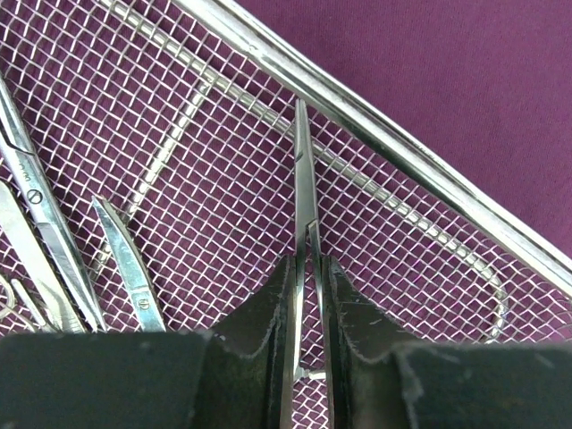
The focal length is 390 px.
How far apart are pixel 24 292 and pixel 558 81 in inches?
8.72

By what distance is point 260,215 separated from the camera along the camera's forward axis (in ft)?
0.493

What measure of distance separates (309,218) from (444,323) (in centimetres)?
7.5

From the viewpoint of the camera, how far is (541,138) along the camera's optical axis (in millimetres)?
135

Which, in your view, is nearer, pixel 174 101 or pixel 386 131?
pixel 386 131

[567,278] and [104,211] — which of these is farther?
[104,211]

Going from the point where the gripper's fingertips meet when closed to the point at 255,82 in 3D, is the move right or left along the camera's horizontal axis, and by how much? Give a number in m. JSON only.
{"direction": "left", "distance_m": 0.020}

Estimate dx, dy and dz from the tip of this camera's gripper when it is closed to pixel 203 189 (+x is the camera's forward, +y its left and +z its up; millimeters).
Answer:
(1, 41, 29)

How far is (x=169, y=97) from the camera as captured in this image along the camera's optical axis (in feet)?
0.456

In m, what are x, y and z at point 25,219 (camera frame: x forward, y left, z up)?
(0.156, 0.102, -0.002)

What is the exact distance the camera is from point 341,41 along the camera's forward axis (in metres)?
0.131

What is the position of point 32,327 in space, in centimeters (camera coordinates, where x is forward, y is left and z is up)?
(17.1, 10.9, -4.9)

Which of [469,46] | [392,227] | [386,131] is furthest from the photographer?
[392,227]

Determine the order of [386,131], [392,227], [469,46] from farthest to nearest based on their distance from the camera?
[392,227], [469,46], [386,131]

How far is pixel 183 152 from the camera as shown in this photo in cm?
14.7

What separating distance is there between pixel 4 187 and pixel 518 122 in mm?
194

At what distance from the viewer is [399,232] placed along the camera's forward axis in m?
0.149

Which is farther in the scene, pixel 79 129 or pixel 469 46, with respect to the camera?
pixel 79 129

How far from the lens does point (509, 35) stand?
125 millimetres

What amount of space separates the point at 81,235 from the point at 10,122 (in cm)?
4.8

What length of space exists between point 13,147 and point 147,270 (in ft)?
0.214

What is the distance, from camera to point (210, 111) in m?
0.142

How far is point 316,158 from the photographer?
0.466 feet

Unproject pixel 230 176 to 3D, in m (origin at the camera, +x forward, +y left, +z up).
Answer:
(0.148, 0.021, 0.014)

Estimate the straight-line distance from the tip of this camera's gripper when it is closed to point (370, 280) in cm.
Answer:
2.7

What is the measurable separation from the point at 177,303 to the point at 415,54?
5.34 inches

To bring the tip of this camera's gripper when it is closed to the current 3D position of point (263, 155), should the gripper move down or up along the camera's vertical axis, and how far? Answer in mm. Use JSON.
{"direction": "up", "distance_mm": 41}
